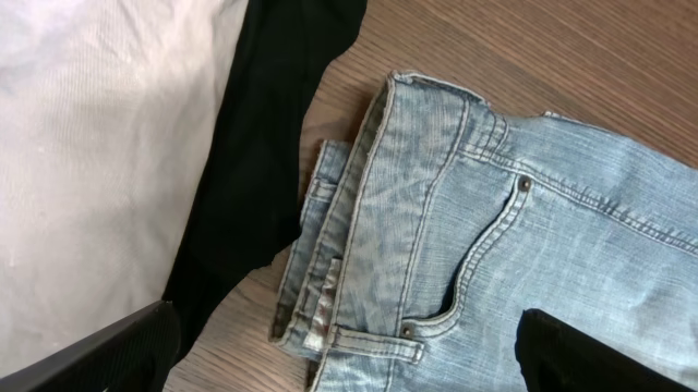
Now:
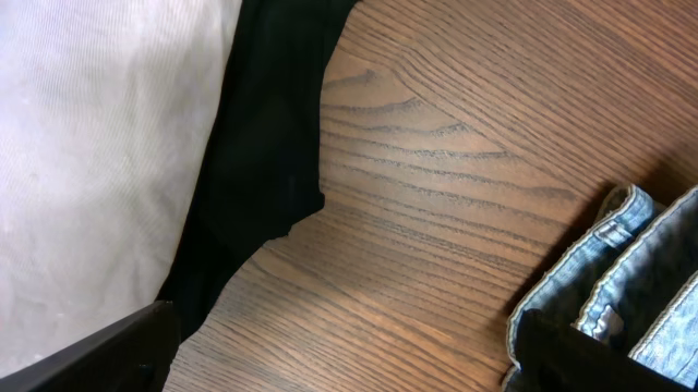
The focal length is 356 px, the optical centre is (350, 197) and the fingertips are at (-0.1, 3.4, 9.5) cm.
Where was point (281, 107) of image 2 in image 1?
[265, 151]
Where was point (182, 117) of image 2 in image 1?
[178, 161]
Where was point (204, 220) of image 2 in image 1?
[194, 252]
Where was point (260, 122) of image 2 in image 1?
[246, 164]
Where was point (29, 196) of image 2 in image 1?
[36, 233]
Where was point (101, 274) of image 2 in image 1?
[97, 304]
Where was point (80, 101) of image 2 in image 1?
[88, 150]
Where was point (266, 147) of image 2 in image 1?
[251, 186]
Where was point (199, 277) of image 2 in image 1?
[187, 305]
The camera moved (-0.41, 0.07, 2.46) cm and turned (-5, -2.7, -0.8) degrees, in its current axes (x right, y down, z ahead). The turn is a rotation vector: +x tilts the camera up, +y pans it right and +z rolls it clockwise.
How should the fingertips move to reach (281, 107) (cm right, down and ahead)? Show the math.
Match in image 1: (265, 151)
Lens distortion: small, but there's too little parallax to triangulate reliably
Depth ≈ 18.7 cm
Right of the camera = (x - centre x) × depth / focal length = (281 - 350) × 18.7 / 356 = -3.6 cm
Down from the camera = (y - centre y) × depth / focal length = (107 - 197) × 18.7 / 356 = -4.7 cm
From the fingertips = (right, down, depth) - fingertips = (-3.6, -4.7, 18.7) - (-0.1, 3.4, 9.5) = (-3.5, -8.1, 9.2) cm
Is that point where the fingertips would close? no
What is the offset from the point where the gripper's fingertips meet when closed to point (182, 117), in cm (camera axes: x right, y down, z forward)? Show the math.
Match in image 1: (178, 161)
Lens distortion: small
Corrected for the turn = (178, 161) rotated by (5, 2.7, 0.8) degrees = (197, 128)
Disparity in x = 197 - 182 = 15 px
Pixels from centre = 197 - 350 = -153 px
Depth = (focal length × move right - pixels from centre × move ahead) / disparity = (356 × (-0.41) - (-153) × 2.46) / 15 = (-145.96 - (-376.38)) / 15 = 230.42 / 15 = 15.4 cm
Right of the camera = (x - centre x) × depth / focal length = (182 - 350) × 15.4 / 356 = -7.3 cm
Down from the camera = (y - centre y) × depth / focal length = (117 - 197) × 15.4 / 356 = -3.5 cm
From the fingertips = (right, down, depth) - fingertips = (-7.3, -3.5, 15.4) - (-0.1, 3.4, 9.5) = (-7.2, -6.9, 5.9) cm
Is that point where the fingertips would close? no
